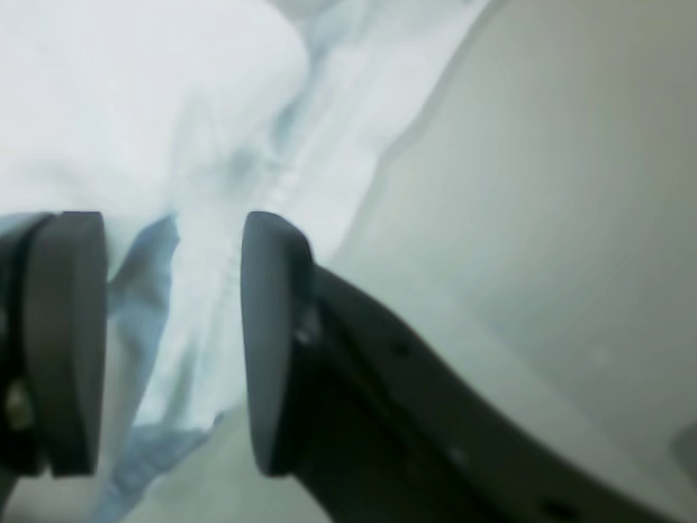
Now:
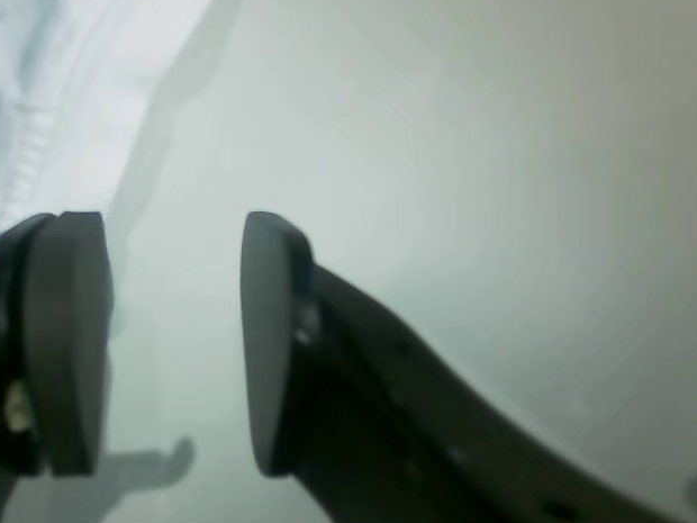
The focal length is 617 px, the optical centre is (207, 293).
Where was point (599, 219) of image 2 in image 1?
[618, 162]
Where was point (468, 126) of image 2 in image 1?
[489, 47]
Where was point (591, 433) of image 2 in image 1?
[584, 390]
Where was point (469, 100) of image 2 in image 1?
[493, 16]
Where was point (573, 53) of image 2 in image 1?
out of view
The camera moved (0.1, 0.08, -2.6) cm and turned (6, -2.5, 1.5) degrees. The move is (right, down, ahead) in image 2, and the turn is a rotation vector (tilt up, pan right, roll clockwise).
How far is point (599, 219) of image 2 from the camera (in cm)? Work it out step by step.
Match in image 1: (618, 162)
Lens distortion: small
With the camera's turn undone = (618, 162) rotated by (-6, 2.5, -1.5) degrees = (647, 214)
Shift in x = 647 - 599 = 48 px
Pixels from centre = 647 - 207 = 440 px
Depth = (focal length · move right - pixels from centre · move ahead) / shift = (617 · 0.1 - 440 · (-2.6)) / 48 = (61.7 - (-1144)) / 48 = 1205.7 / 48 = 25.1 cm
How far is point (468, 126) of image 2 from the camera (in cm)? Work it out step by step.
Match in image 1: (489, 47)
Lens distortion: small
With the camera's turn undone = (489, 47) rotated by (-6, 2.5, -1.5) degrees = (506, 108)
Shift in x = 506 - 468 = 38 px
Pixels from centre = 506 - 207 = 299 px
Depth = (focal length · move right - pixels from centre · move ahead) / shift = (617 · 0.1 - 299 · (-2.6)) / 38 = (61.7 - (-777.4)) / 38 = 839.1 / 38 = 22.1 cm
